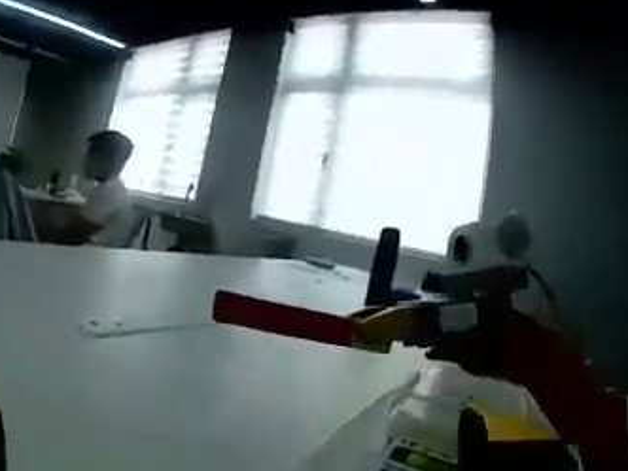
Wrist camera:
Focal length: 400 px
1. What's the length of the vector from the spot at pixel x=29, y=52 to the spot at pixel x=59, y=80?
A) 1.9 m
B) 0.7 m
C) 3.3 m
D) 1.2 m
B
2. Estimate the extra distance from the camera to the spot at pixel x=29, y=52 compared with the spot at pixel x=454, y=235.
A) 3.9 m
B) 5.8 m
A
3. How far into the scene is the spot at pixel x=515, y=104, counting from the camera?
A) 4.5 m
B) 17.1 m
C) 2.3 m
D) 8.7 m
C
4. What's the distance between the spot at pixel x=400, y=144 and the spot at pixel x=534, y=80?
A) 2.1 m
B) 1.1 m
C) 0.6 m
B
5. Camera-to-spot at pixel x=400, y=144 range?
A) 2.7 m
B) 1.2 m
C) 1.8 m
A
